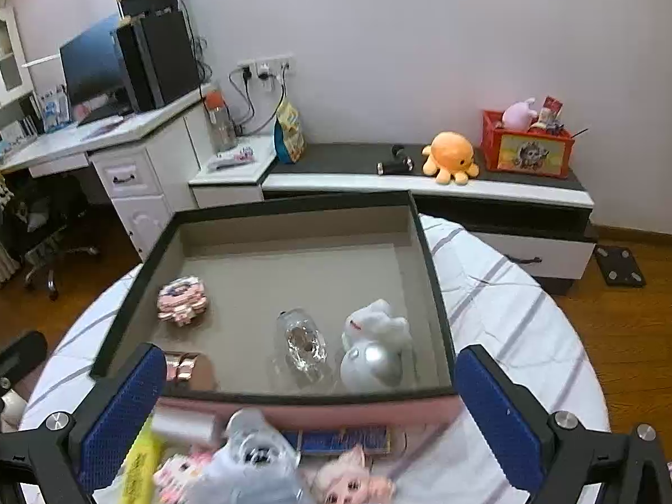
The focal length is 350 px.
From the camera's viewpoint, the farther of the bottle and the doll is the bottle.
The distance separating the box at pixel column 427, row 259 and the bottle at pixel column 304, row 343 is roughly 0.126 metres.
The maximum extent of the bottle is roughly 0.064 metres.
